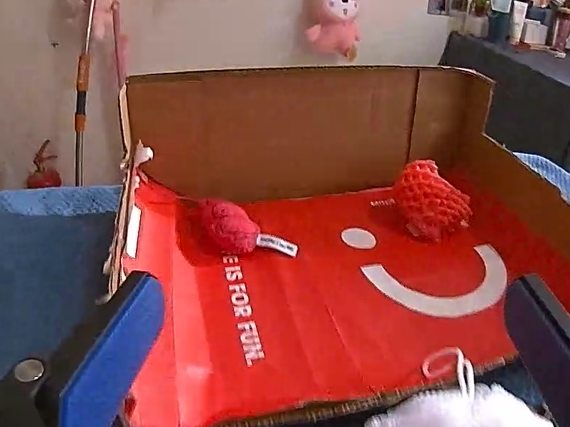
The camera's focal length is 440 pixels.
[request] Suppose the planner mirrors the frame horizontally. Which side, right or left, holds the red knitted toy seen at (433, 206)?
[reply] Left
[request] If you counted objects on each side of the photo's vertical midline, which side's count, left or right, would leave out the red knitted toy?
[reply] Left
